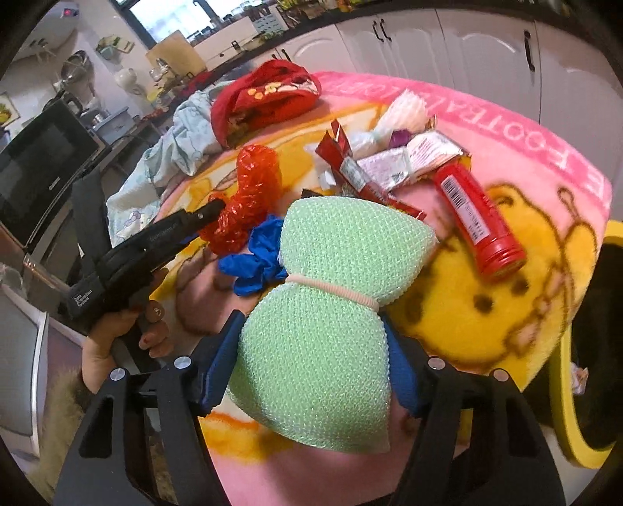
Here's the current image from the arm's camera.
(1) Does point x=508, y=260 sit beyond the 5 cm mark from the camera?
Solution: yes
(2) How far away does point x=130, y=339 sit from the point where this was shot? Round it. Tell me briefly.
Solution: 14 cm from the camera.
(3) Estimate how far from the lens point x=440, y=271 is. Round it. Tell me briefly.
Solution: Roughly 14 cm.
